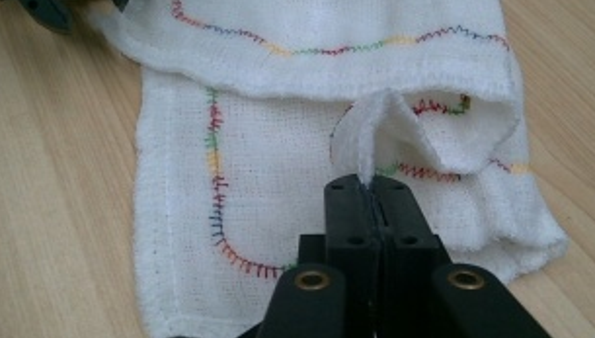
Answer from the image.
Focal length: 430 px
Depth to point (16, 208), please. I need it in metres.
0.148 meters
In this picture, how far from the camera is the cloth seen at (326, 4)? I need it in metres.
0.190 meters
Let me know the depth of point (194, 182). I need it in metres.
0.155 meters
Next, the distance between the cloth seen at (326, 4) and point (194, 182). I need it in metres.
0.099 meters
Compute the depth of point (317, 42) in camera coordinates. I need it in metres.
0.180 meters
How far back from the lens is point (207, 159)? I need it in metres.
0.160 meters
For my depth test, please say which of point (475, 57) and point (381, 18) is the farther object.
point (381, 18)
